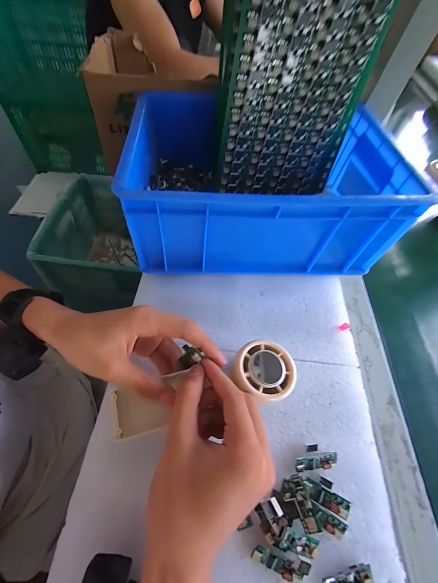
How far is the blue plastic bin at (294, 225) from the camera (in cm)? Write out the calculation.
Endpoints: (111, 187), (435, 187)
True size ≈ 46.5 cm
Apparent size = 435 − 111 = 324 px
Focal length ≈ 250 px
Distance from the camera = focal length × true size ÷ apparent size = 250 × 46.5 ÷ 324 = 35.9 cm
